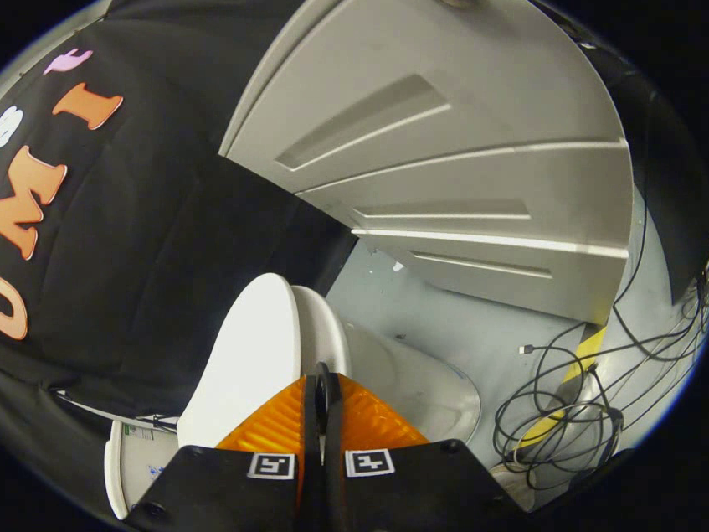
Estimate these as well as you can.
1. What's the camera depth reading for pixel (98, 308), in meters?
0.714 metres
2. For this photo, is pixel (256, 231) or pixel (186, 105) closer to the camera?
Pixel (186, 105)
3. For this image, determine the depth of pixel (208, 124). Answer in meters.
0.776 metres
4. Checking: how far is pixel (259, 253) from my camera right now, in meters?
1.117 metres
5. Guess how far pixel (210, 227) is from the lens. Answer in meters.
0.947 metres
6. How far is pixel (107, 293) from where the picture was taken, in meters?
0.735 metres
